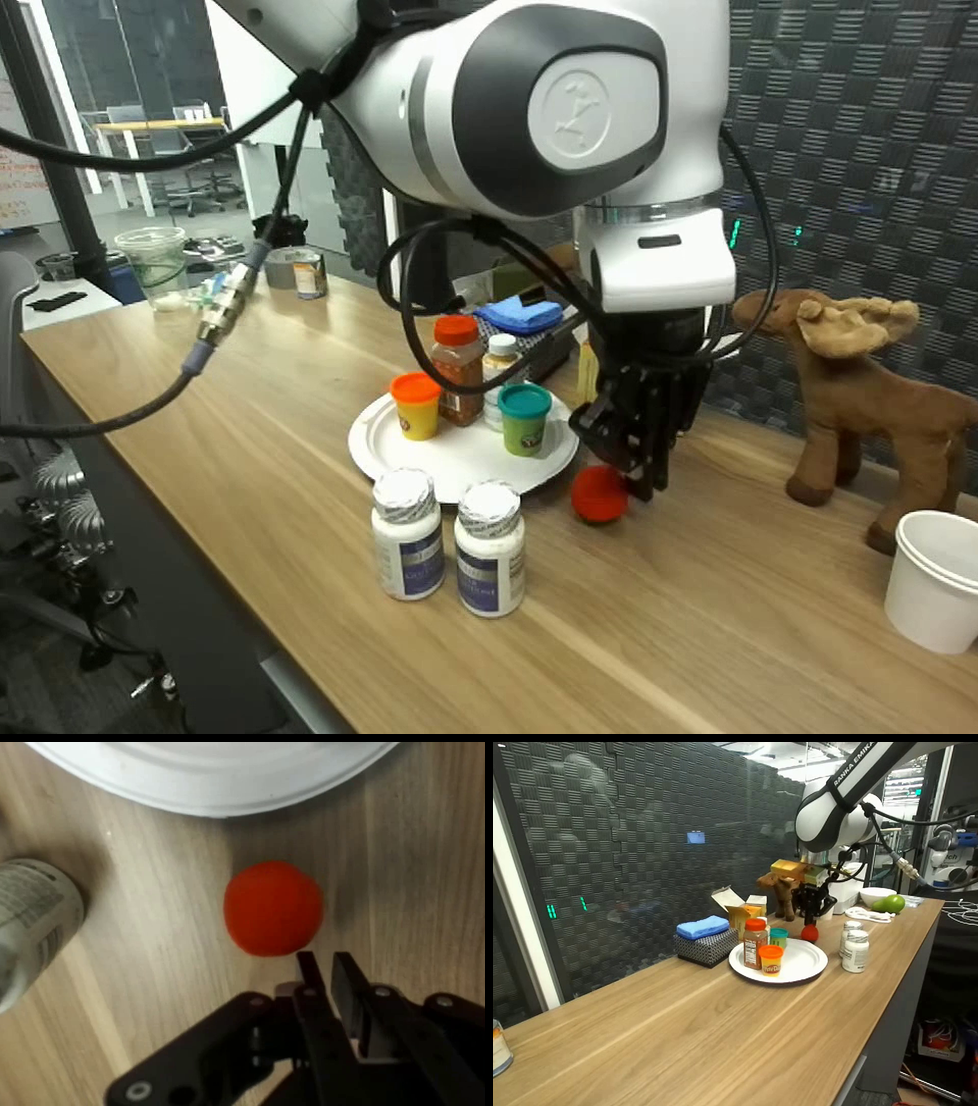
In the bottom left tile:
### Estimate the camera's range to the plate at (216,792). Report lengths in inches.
5.9 in

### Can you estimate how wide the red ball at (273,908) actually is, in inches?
1.6 in

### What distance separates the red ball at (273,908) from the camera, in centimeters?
14.5 cm

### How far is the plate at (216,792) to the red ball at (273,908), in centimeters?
5.3 cm

